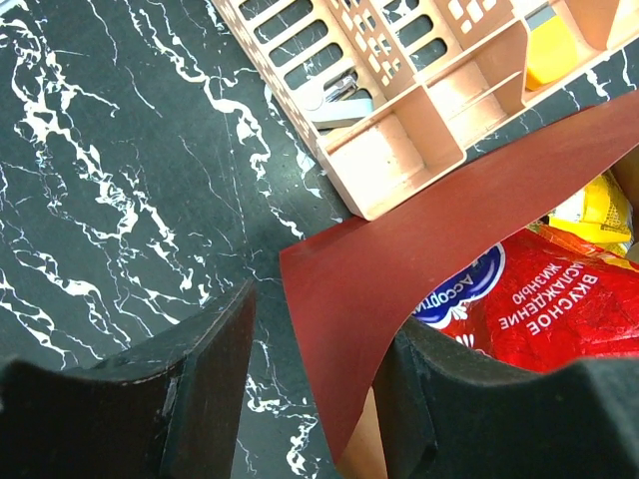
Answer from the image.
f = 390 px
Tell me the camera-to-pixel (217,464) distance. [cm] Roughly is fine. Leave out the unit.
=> 9
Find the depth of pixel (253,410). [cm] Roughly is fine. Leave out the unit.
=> 39
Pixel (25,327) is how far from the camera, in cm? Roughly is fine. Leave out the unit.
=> 37
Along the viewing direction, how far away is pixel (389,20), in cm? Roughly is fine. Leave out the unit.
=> 34
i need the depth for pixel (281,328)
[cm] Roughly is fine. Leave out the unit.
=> 38
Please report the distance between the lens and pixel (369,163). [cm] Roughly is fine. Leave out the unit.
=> 36
